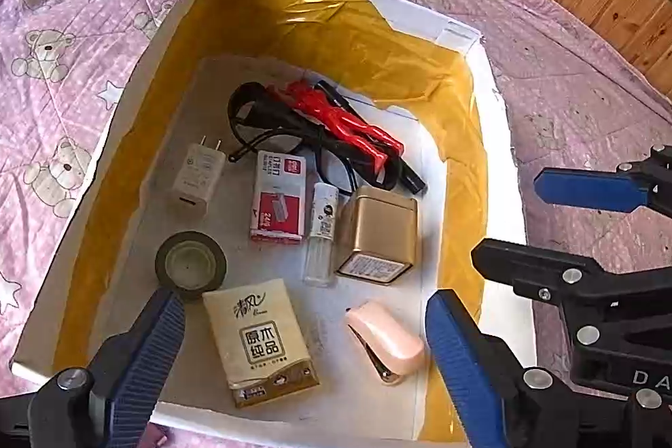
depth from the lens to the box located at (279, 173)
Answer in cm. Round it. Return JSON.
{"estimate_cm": 32}

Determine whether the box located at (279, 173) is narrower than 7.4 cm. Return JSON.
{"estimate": true}

